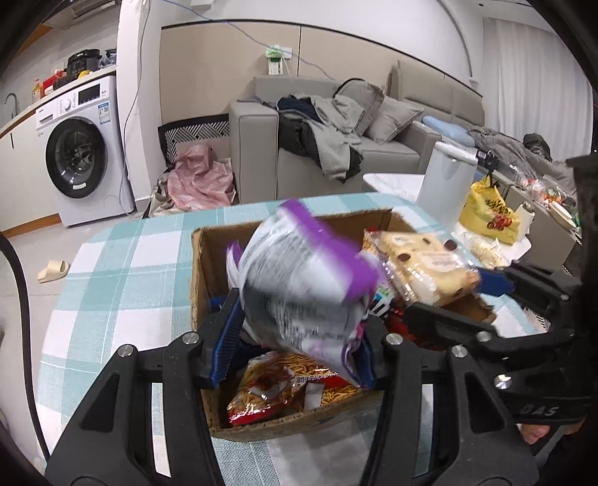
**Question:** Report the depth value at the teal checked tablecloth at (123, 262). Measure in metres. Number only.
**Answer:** 0.335

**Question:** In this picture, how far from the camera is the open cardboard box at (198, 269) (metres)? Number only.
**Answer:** 0.183

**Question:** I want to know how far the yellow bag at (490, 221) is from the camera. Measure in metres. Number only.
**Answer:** 0.647

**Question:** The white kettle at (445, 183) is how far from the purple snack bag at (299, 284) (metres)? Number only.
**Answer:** 0.732

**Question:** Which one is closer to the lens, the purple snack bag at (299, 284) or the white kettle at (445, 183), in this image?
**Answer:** purple snack bag

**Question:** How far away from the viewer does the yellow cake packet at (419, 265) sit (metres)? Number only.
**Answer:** 0.174

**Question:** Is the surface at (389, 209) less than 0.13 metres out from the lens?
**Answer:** no

